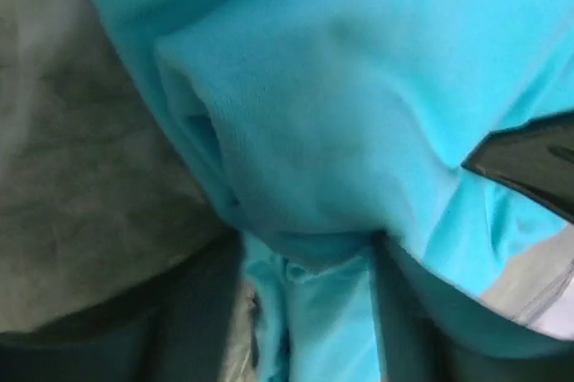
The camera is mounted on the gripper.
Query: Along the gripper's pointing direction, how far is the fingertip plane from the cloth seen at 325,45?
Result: 1.0 centimetres.
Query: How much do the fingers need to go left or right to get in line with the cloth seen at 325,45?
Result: 0.7 centimetres to the right.
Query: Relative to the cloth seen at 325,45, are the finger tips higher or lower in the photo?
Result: Lower.
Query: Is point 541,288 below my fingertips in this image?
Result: Yes.
